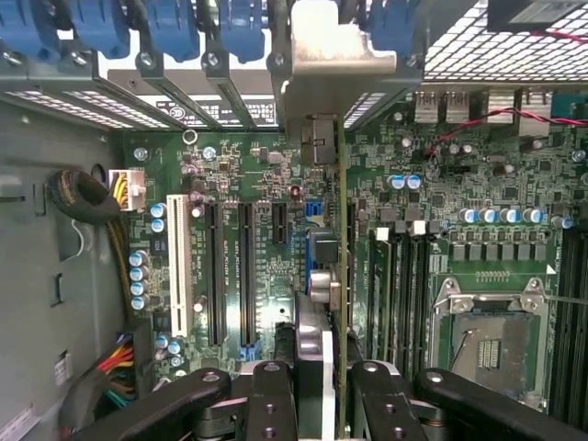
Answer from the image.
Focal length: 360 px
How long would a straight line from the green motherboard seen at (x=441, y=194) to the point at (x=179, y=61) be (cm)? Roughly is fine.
Around 17 centimetres.
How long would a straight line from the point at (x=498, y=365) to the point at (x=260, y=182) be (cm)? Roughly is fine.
Around 19 centimetres.
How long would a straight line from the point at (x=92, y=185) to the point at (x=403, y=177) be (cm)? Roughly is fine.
Around 17 centimetres.
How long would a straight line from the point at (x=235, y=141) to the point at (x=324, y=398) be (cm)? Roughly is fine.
Around 16 centimetres.
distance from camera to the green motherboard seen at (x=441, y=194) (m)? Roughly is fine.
Its depth is about 0.22 metres.
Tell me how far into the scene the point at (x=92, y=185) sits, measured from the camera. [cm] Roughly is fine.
About 18 centimetres.
